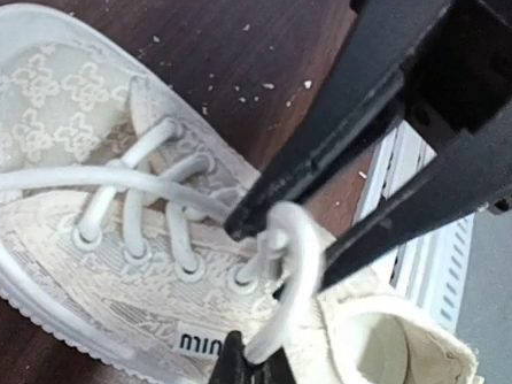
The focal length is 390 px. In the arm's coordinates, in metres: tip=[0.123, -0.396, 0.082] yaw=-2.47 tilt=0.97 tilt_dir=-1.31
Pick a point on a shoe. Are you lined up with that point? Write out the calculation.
Shoe: at (40, 114)
Where the gripper would land if lowered vertically: (167, 334)
Error right in the image ≈ -0.064 m
Error up in the image ≈ 0.067 m
Image right, in the arm's axes = (cos(yaw), sin(yaw)) = (cos(-2.47), sin(-2.47)) = (-0.783, -0.622)
Image up, in the arm's axes = (-sin(yaw), cos(yaw)) = (0.622, -0.783)
Move = error right * image right + error up * image up = -0.064 * (-0.783, -0.622) + 0.067 * (0.622, -0.783) = (0.092, -0.013) m
Target = tip + move = (0.123, -0.396) + (0.092, -0.013) = (0.215, -0.409) m
Distance to move = sqrt(0.092^2 + (-0.013)^2) = 0.093 m
Lined up (within 0.02 m)? 0.093 >= 0.02, so no
